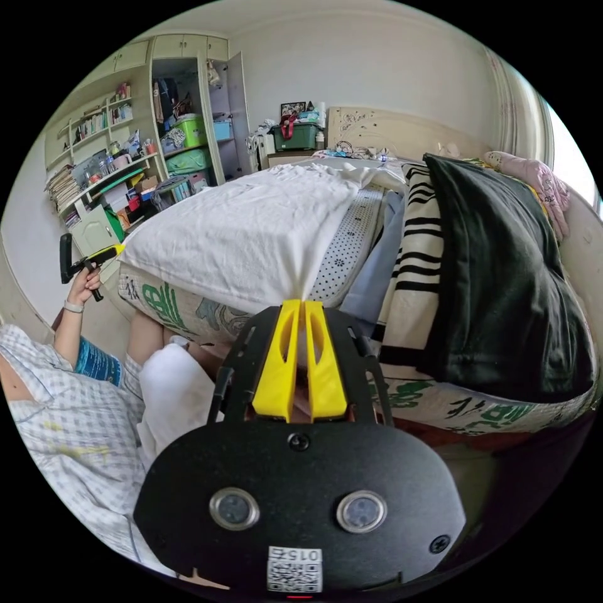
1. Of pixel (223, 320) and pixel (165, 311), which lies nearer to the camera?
pixel (223, 320)
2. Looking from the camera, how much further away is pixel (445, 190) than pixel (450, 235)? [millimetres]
22 mm
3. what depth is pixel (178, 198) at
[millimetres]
1447 mm
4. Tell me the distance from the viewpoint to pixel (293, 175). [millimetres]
495 mm
